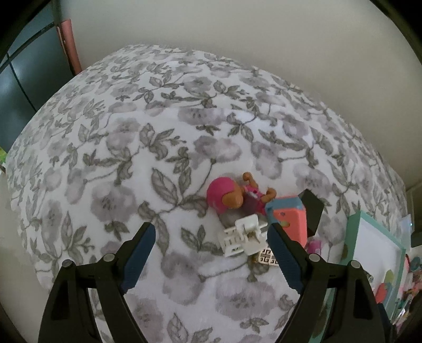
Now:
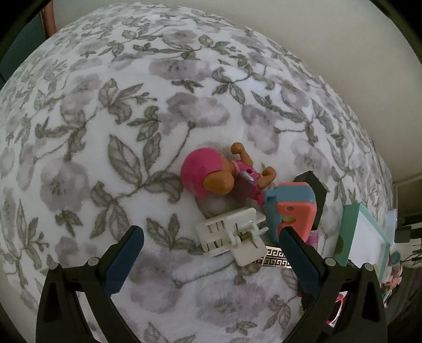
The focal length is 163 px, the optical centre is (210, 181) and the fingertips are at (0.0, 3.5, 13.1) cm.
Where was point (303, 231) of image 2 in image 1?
[299, 235]
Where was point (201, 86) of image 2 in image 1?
[219, 130]
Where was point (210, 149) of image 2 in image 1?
[226, 177]
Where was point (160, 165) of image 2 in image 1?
[191, 190]
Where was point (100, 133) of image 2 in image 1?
[144, 166]
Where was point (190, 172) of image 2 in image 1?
[212, 194]
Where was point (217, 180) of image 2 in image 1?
[230, 197]
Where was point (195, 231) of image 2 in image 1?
[217, 237]
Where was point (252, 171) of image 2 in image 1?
[257, 192]
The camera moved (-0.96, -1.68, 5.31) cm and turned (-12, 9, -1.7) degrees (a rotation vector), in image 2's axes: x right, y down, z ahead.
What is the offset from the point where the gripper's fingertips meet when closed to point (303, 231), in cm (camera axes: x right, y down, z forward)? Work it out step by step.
Same point in image 1: (299, 235)
Lens distortion: noticeable, but triangulation still works here
Without the rotation = (299, 235) rotated by (12, -9, 1.7) degrees = (264, 199)
Disparity in x = 264 - 303 = -39 px
Pixels from centre = 264 - 210 = 54 px
Depth = (focal length * move right - pixels from centre * move ahead) / disparity = (163 * (-0.96) - 54 * 5.31) / (-39) = (-156.48 - 286.74) / (-39) = -443.22 / (-39) = 11.4 cm
Right of the camera ≈ 7.7 cm
Down from the camera ≈ 4.1 cm
From the fingertips = (right, down, depth) - fingertips = (7.7, 4.1, 11.4) - (0.0, 3.5, 13.1) = (7.7, 0.6, -1.7) cm
Between the fingers? no
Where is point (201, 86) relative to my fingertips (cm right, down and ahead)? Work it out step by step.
Same point in image 1: (219, 130)
Lens distortion: too large to triangulate
Depth ≈ 17.1 cm
Right of the camera ≈ -1.0 cm
Down from the camera ≈ -11.3 cm
From the fingertips = (right, down, depth) - fingertips = (-1.0, -11.3, 17.1) - (0.0, 3.5, 13.1) = (-1.0, -14.8, 4.0) cm
Between the fingers? no
